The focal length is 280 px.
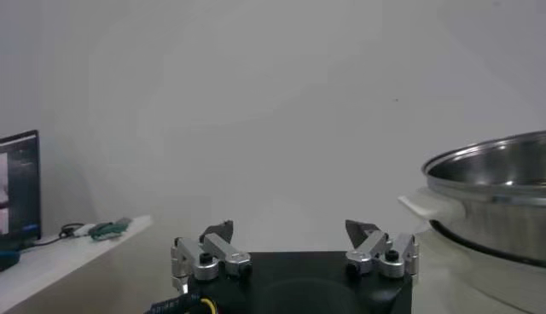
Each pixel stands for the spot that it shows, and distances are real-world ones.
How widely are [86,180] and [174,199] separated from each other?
0.840 feet

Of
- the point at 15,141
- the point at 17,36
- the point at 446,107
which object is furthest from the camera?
the point at 17,36

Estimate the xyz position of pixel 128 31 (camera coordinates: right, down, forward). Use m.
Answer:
(-0.364, -0.317, 0.686)

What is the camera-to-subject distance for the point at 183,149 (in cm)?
69.6

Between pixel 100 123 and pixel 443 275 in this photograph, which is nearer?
pixel 443 275

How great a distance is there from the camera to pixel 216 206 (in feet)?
2.291

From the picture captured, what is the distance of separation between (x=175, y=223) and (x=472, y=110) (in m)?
0.738

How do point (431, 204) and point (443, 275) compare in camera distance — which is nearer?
point (431, 204)

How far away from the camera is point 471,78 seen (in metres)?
0.581

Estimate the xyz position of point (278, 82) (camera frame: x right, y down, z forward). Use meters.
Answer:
(0.007, -0.177, 0.643)

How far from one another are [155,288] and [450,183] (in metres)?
0.750

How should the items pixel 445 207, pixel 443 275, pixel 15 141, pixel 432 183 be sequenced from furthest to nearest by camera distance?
1. pixel 15 141
2. pixel 443 275
3. pixel 432 183
4. pixel 445 207

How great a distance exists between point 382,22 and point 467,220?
46.8 centimetres

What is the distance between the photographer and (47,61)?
729 mm

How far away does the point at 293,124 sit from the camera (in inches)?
25.50

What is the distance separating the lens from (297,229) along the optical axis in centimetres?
67.5

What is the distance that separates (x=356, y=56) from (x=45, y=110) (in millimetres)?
810

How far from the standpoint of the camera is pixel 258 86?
651mm

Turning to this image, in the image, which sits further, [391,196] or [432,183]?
[391,196]

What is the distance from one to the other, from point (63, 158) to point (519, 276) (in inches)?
37.29

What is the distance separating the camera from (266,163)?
26.29 inches

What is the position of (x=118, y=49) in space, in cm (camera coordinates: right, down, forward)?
(-39.4, -27.4, 69.6)

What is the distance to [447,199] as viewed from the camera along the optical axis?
31.2 centimetres
